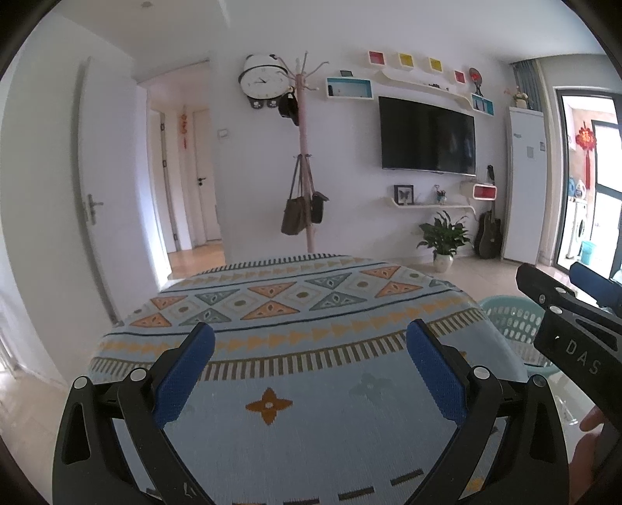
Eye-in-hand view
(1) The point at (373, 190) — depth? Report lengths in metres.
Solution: 1.85
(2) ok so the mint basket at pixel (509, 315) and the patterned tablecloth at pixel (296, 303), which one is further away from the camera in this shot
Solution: mint basket
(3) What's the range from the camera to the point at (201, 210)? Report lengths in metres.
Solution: 3.11
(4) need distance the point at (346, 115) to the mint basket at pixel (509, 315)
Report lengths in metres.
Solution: 1.73
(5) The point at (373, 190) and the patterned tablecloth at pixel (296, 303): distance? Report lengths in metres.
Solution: 1.70
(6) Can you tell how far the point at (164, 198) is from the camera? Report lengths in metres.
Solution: 2.76
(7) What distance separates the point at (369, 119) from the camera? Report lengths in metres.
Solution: 1.63
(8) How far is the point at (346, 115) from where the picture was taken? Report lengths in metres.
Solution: 1.61
